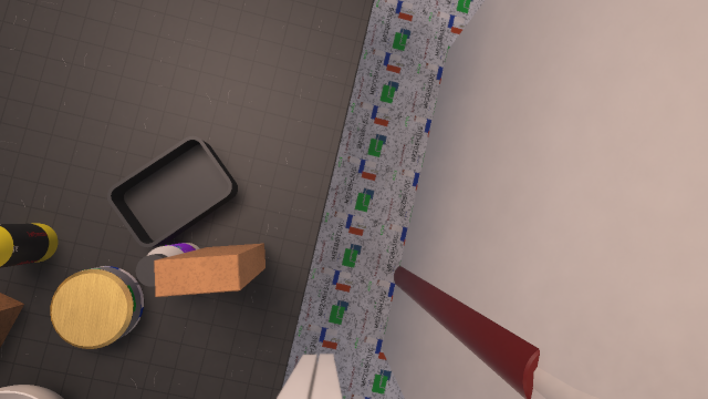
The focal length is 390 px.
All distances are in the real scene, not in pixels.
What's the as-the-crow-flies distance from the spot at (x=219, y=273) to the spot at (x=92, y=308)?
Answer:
0.205 m
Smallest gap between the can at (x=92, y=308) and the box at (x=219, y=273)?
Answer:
0.076 m
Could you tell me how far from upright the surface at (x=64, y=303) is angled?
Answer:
90 degrees
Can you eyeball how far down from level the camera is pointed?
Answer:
85 degrees
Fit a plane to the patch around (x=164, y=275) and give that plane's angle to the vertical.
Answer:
90 degrees
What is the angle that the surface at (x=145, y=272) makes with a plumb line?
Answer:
90 degrees
